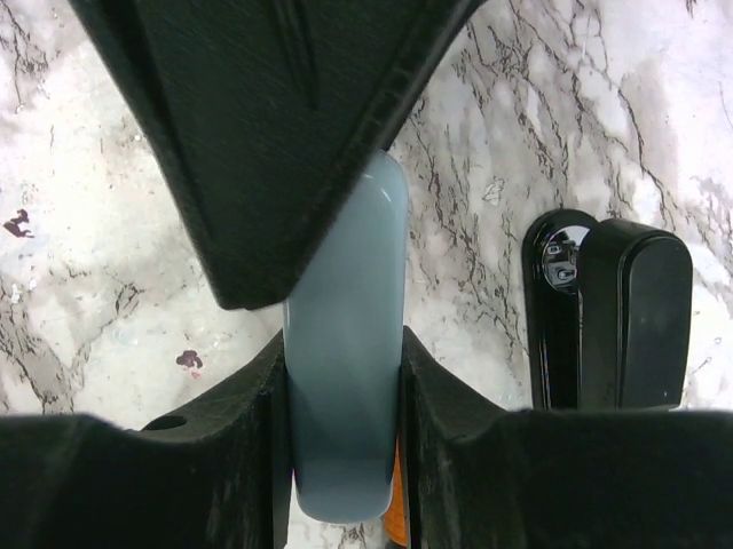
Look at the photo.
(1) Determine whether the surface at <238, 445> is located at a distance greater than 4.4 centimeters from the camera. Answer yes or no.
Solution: yes
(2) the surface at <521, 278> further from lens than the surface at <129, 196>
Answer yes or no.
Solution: yes
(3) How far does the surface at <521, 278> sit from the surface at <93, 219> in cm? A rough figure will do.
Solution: They're about 17 centimeters apart.
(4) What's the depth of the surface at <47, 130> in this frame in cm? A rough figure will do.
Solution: It's roughly 16 centimeters from the lens.
